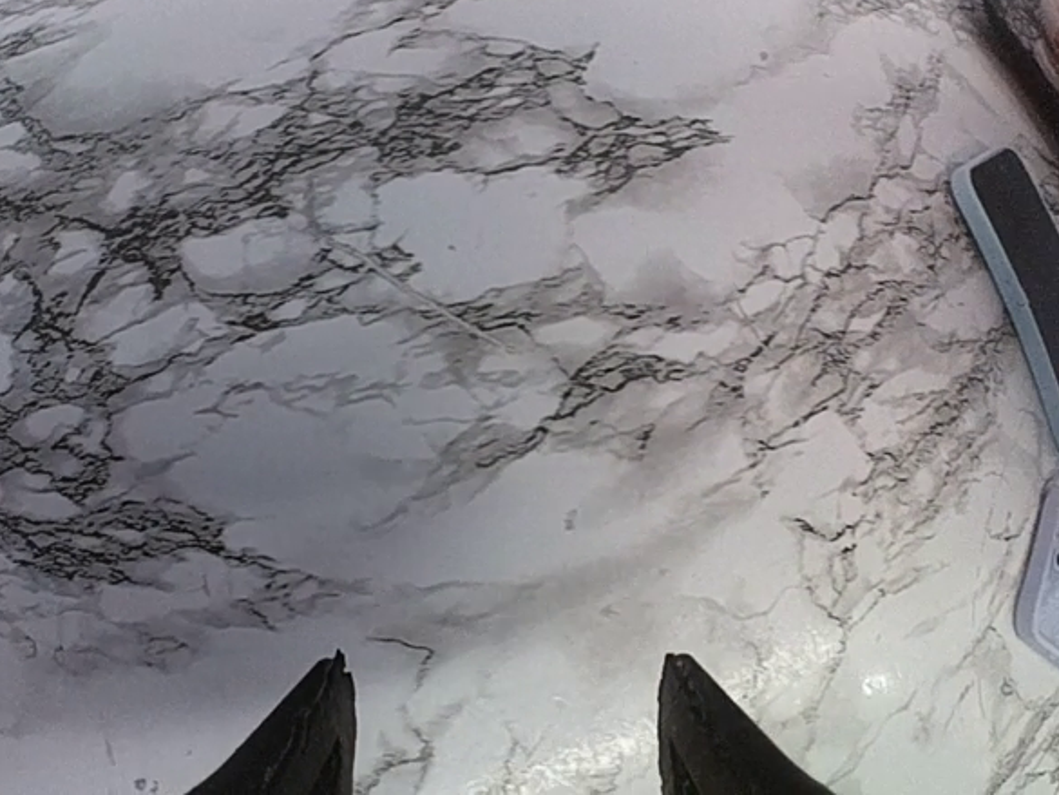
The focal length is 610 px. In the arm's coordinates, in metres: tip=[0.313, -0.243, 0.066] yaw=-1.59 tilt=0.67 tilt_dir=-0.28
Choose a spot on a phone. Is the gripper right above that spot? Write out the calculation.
Phone: pixel (1005, 214)
Where the gripper would land: (460, 624)
Offset right in the image ~ 0.248 m
Offset up in the image ~ 0.146 m
Image right, in the arm's axes = (cos(yaw), sin(yaw)) = (cos(-1.59), sin(-1.59)) = (-0.019, -1.000)
Image up, in the arm's axes = (-sin(yaw), cos(yaw)) = (1.000, -0.019)
Move = offset right * image right + offset up * image up = 0.248 * (-0.019, -1.000) + 0.146 * (1.000, -0.019) = (0.141, -0.251) m
Target = tip + move = (0.313, -0.243) + (0.141, -0.251) = (0.454, -0.494) m
Length of the move = sqrt(0.141**2 + (-0.251)**2) = 0.288 m
Lined up (within 0.02 m)? 0.288 >= 0.02, so no
